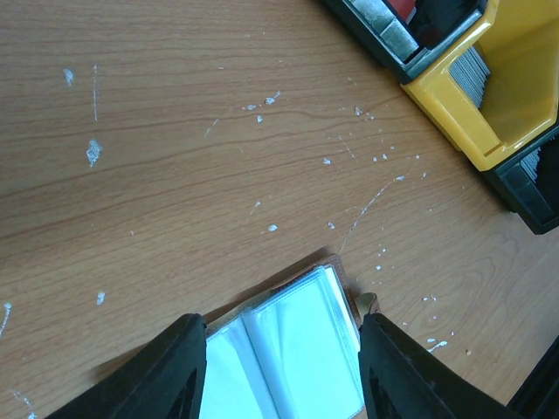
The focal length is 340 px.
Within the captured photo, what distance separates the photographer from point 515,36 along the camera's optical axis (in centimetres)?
35.5

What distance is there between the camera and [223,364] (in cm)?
17.9

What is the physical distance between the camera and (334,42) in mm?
266

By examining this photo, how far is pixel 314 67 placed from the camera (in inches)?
9.91

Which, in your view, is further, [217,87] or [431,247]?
[431,247]

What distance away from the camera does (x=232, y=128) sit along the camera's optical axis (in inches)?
8.29

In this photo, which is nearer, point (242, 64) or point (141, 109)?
point (141, 109)

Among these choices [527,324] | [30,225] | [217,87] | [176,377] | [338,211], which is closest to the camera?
[176,377]

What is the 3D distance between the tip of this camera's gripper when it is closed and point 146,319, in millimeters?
105

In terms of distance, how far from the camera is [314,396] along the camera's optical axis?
205 millimetres

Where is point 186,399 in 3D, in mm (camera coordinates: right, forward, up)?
(-22, 83, -46)

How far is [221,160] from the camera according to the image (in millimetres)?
204

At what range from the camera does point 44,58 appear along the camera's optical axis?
0.527 feet

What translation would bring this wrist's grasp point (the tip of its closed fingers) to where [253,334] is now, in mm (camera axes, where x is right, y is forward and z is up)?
(-14, 96, -35)

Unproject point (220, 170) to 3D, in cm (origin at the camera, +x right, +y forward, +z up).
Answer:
(-3.3, 20.3, 2.4)

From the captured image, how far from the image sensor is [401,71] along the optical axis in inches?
10.22

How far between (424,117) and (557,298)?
0.323 metres

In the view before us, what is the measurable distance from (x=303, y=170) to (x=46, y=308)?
165 millimetres

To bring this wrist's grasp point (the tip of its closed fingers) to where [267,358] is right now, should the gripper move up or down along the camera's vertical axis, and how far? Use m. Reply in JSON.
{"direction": "down", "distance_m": 0.049}

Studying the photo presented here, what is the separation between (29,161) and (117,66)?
0.065 m

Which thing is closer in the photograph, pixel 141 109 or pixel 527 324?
pixel 141 109

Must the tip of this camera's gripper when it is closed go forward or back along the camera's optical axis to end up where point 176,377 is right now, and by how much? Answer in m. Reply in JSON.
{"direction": "back", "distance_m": 0.019}

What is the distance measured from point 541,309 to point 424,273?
0.232 m

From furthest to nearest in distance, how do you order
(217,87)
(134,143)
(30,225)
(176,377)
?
(217,87)
(134,143)
(30,225)
(176,377)

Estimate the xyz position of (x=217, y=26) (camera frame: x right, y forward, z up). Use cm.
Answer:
(-3.7, 21.2, 11.5)

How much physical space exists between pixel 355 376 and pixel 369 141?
175mm

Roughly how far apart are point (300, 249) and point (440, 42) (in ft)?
0.596
